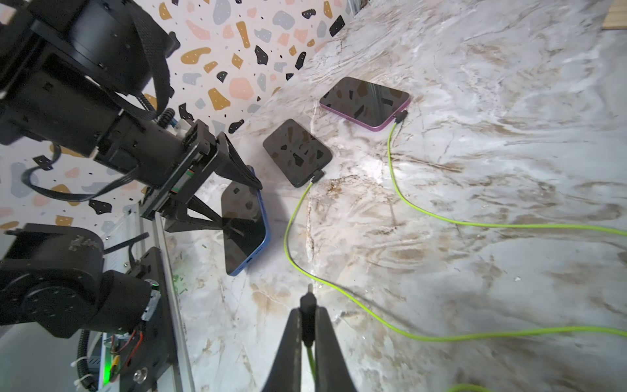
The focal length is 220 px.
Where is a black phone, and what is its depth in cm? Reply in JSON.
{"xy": [296, 153], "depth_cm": 34.6}
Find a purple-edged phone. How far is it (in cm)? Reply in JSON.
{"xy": [366, 101], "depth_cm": 33.5}
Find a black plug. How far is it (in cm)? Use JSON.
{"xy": [309, 298], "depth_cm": 9.7}
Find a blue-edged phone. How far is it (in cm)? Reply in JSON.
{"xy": [244, 234], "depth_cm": 26.6}
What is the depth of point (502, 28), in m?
0.304
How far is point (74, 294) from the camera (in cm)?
21.9
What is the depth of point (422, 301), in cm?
17.6
